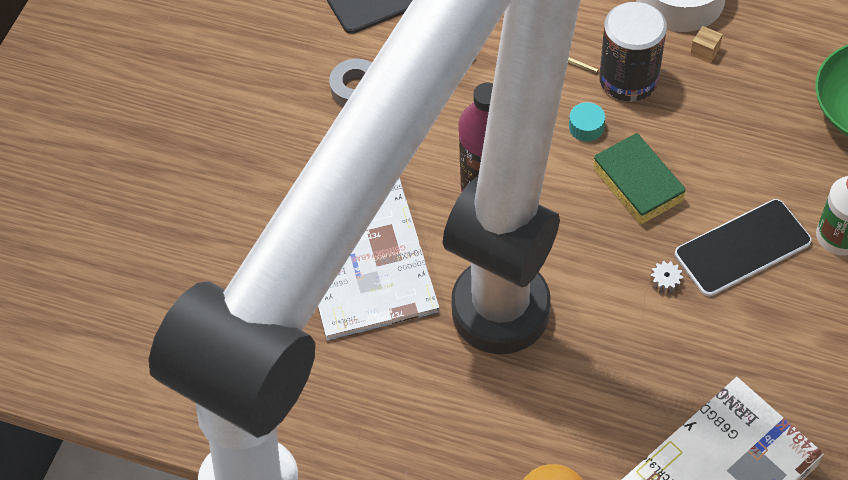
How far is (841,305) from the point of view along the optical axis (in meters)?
1.637

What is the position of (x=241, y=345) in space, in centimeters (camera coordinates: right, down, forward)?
(-13.2, 7.6, 104.1)

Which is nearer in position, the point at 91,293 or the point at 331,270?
the point at 331,270

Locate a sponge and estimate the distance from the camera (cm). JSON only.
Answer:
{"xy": [639, 178], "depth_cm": 170.7}

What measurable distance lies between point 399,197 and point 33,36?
1.827ft

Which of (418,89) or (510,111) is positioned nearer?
(418,89)

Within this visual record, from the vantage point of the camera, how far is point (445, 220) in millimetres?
1719

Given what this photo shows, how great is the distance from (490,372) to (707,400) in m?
0.240

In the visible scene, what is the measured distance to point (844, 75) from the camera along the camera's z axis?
1789mm

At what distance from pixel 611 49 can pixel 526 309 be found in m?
0.346

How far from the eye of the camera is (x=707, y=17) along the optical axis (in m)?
1.841

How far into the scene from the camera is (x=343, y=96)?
5.901 feet

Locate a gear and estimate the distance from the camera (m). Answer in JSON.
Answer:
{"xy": [666, 277], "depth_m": 1.648}

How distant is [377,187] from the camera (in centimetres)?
108.7

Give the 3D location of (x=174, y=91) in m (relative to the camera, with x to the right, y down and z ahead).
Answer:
(-0.318, -0.189, 1.838)

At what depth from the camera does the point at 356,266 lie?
5.501 feet

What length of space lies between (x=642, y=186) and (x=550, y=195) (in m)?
0.110

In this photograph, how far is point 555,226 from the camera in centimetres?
150.1

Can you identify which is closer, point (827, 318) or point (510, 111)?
point (510, 111)
